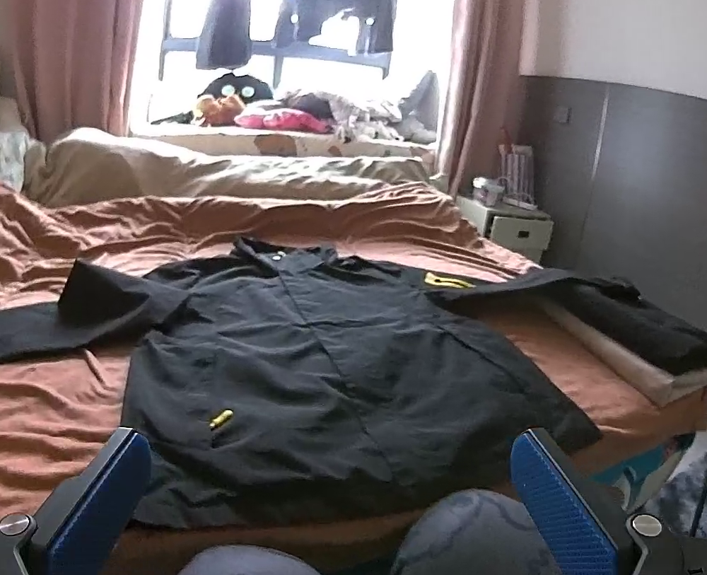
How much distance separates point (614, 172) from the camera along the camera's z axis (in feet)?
5.27

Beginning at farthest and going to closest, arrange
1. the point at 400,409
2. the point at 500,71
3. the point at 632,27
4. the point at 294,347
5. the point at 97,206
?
the point at 500,71, the point at 632,27, the point at 97,206, the point at 294,347, the point at 400,409

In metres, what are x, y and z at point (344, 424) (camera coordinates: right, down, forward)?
(-0.009, 0.149, 0.458)

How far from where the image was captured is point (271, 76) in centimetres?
236.5

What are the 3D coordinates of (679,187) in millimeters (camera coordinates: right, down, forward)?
(1281, -399, 1311)

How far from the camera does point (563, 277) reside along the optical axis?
0.77 metres

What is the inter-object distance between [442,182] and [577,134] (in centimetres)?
82.5

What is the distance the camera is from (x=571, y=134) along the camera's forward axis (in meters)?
1.80

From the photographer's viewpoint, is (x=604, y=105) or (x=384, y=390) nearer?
(x=384, y=390)

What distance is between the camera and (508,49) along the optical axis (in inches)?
74.48

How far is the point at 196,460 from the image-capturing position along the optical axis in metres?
0.37

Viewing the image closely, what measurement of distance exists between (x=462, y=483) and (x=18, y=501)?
1.455ft

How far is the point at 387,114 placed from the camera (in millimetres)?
2209

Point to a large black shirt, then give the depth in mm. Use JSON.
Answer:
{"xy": [310, 365], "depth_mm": 564}

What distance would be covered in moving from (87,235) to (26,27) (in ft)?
3.85

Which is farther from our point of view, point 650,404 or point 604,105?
point 604,105

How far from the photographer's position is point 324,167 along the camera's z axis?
57.54 inches

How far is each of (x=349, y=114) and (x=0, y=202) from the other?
164.1cm
